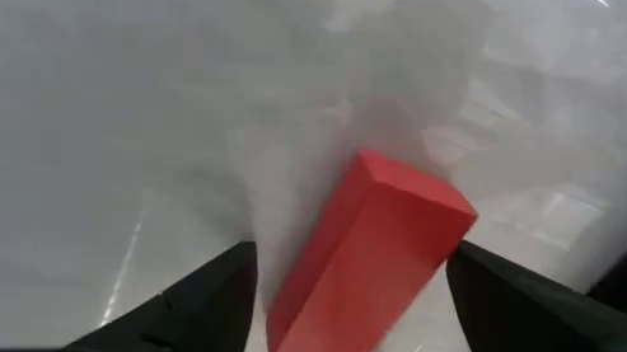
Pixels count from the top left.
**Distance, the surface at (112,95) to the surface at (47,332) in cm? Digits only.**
8.7

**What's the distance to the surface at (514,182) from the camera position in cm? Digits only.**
11.7

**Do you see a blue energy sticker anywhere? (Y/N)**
N.

